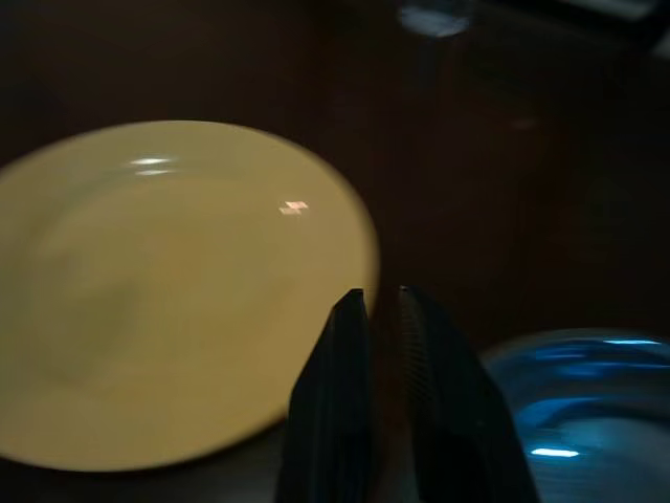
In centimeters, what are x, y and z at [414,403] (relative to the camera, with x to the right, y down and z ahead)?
(1.5, 3.0, 8.0)

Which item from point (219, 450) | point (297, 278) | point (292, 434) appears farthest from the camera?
point (297, 278)

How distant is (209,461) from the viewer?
0.156 m

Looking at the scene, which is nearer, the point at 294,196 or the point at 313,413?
the point at 313,413

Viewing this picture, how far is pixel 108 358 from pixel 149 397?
1.09 inches

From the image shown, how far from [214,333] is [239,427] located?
49 millimetres

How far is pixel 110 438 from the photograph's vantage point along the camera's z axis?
151mm

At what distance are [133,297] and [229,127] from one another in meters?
0.127

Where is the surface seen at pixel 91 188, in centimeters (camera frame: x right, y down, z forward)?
(-13.8, -3.3, 23.8)

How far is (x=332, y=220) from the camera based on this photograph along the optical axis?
23.2 centimetres

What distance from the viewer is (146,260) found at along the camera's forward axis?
215mm

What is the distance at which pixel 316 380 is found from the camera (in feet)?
0.244

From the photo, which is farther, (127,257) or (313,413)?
(127,257)

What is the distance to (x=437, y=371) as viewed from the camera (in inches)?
2.93

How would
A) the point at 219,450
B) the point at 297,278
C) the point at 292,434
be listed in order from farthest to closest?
the point at 297,278
the point at 219,450
the point at 292,434

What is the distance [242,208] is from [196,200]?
0.027 m

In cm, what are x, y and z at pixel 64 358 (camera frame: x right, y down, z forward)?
(-11.3, 4.6, 17.5)

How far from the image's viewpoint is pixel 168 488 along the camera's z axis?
150 millimetres

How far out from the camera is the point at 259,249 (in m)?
0.226

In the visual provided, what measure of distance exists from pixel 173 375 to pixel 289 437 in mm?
126

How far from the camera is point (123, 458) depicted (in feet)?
0.475

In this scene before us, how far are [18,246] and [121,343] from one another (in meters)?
0.078

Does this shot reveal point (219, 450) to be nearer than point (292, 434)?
No
